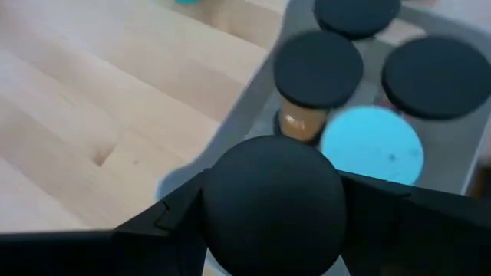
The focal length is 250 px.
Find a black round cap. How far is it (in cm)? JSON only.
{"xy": [275, 208], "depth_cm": 7.5}
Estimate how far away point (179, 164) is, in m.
0.230
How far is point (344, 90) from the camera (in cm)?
12.4
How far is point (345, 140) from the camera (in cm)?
11.6
